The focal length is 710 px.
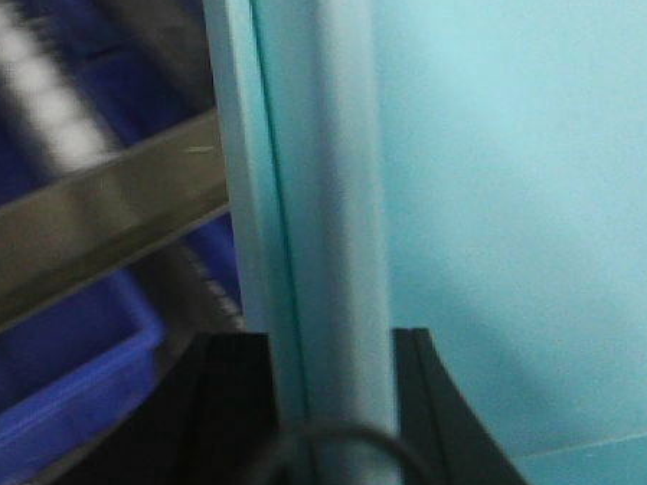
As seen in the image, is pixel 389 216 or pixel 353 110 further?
pixel 389 216

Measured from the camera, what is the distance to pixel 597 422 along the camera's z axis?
8.26 inches

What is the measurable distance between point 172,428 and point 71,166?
0.390m

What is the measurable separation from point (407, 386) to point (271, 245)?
0.079 feet

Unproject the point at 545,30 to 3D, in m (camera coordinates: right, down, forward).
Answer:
(0.049, -0.047, 0.156)

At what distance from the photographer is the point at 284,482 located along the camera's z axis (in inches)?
3.35

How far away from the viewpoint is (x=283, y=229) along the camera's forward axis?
0.292 ft

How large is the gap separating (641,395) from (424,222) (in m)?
0.094

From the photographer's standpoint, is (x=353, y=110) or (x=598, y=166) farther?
(x=598, y=166)

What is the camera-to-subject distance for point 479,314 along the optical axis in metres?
0.181

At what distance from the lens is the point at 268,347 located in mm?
93

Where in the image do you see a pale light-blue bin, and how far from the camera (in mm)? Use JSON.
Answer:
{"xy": [546, 144], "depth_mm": 167}

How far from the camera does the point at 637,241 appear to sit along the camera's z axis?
7.55 inches

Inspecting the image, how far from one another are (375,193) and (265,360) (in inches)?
1.15

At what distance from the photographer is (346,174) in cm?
7.8

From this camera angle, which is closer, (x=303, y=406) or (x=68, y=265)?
(x=303, y=406)

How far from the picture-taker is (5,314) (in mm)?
398

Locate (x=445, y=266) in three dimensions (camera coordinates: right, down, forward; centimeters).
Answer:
(2.9, 0.6, 17.2)
